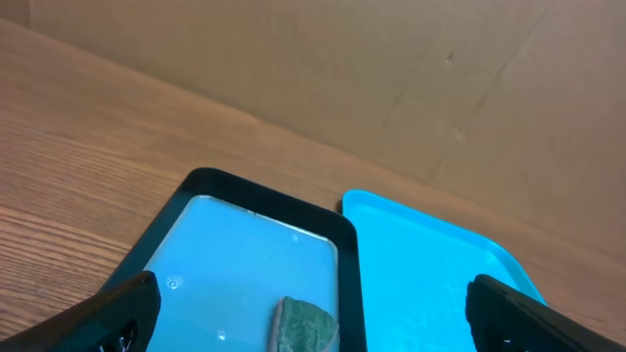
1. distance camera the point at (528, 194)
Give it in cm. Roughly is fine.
About 67 cm.
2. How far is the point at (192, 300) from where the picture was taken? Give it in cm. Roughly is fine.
About 25 cm.
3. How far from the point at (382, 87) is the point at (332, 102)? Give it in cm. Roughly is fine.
About 9 cm.
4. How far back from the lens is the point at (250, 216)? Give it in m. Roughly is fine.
About 0.35 m.
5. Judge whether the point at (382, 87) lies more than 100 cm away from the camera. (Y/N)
N.
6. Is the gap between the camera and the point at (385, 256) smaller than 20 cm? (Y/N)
N.
